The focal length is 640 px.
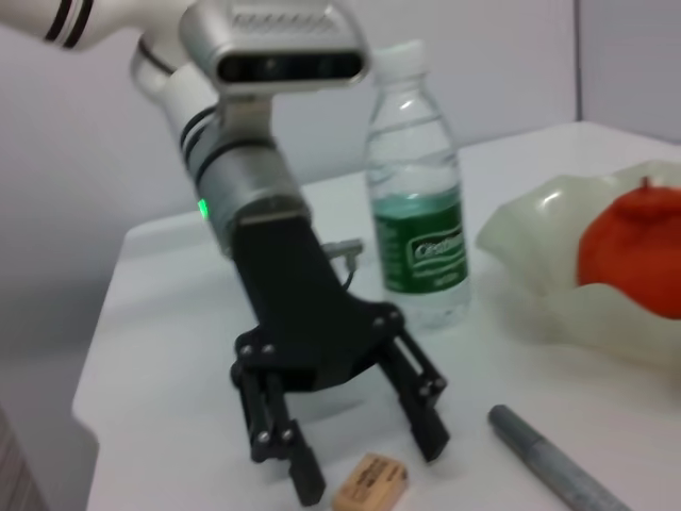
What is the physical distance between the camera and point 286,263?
317 millimetres

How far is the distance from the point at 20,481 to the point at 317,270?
76.3 cm

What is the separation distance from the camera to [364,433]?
33.9cm

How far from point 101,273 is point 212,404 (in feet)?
1.566

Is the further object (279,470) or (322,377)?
(279,470)

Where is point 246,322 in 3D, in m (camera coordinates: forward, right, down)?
(0.484, -0.076, 0.049)

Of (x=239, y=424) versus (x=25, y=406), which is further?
(x=25, y=406)

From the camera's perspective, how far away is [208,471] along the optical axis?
333 millimetres

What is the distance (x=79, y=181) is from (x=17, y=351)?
237mm

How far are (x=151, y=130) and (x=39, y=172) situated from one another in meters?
0.136

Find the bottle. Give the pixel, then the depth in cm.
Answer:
(417, 213), 39.2 cm

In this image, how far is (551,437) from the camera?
313 millimetres

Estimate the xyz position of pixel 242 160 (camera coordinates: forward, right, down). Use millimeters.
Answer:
(354, -58, -53)

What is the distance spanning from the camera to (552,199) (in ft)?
1.536

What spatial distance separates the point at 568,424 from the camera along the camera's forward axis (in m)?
0.319

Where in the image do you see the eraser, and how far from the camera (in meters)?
(371, 482), 0.288 meters

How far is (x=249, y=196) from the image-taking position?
13.28 inches

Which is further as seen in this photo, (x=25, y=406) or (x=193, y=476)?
(x=25, y=406)

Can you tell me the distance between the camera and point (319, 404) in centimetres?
37.1
